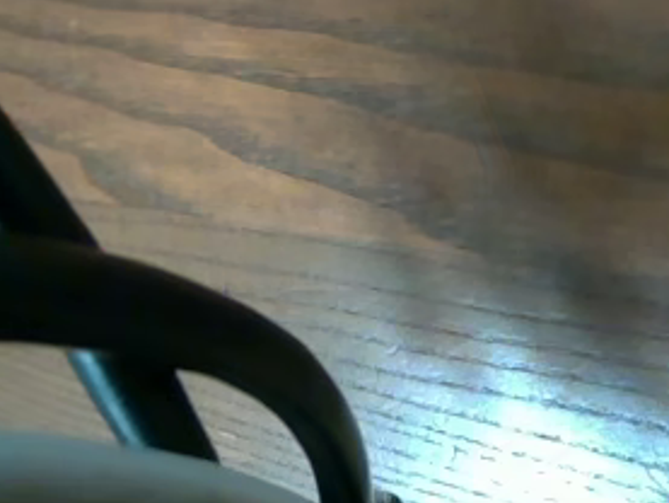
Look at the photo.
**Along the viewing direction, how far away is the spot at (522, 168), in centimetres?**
14.5 centimetres

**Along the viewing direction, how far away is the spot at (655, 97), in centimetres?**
13.2 centimetres

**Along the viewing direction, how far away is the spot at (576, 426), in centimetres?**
14.5 centimetres

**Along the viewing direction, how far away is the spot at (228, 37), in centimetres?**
17.4 centimetres

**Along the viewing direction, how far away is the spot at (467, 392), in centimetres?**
15.6 centimetres

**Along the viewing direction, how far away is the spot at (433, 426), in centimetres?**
16.0 centimetres

